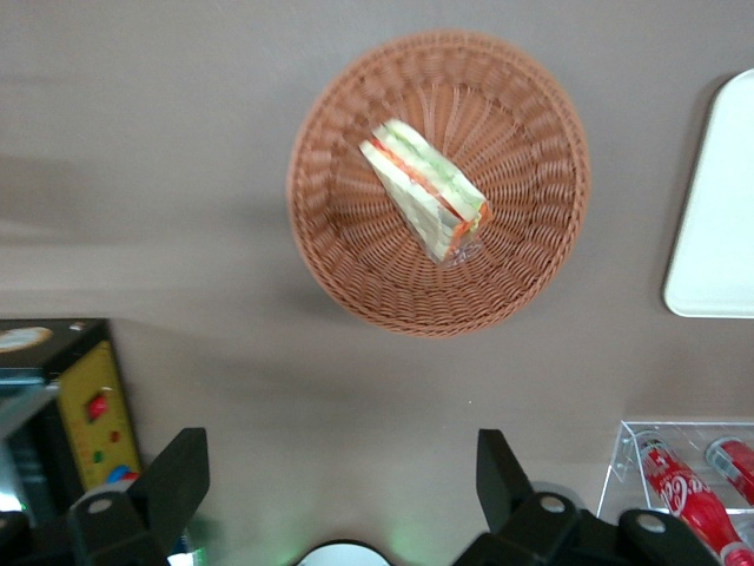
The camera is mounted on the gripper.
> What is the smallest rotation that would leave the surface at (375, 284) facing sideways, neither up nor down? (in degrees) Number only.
30
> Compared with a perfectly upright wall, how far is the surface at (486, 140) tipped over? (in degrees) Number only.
89
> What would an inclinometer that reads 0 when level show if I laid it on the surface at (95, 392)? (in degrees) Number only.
89
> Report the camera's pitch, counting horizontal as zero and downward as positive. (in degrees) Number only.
71
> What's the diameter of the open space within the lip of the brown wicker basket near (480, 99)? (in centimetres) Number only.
27.4
